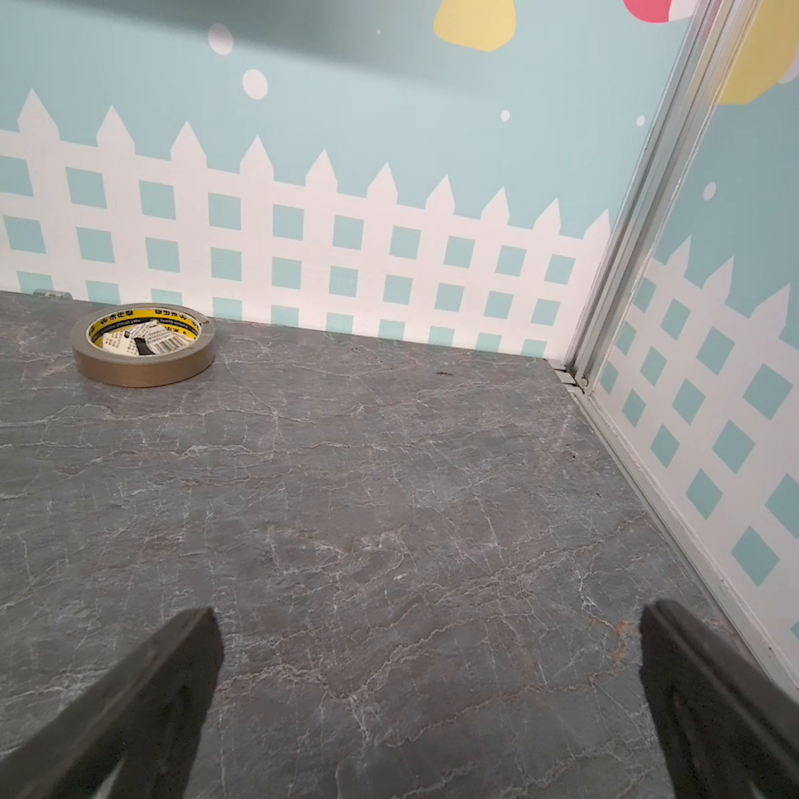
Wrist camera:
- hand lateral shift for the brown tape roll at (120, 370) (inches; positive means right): -9
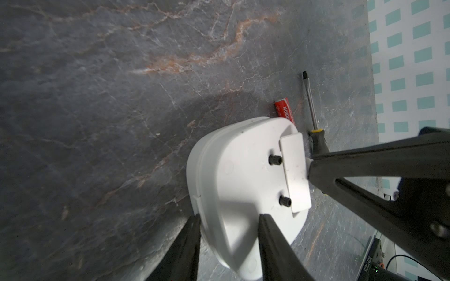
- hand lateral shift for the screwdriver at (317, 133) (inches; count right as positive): 5
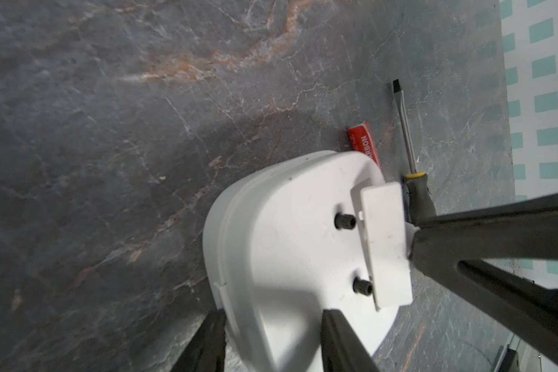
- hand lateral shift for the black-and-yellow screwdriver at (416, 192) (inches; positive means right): 5
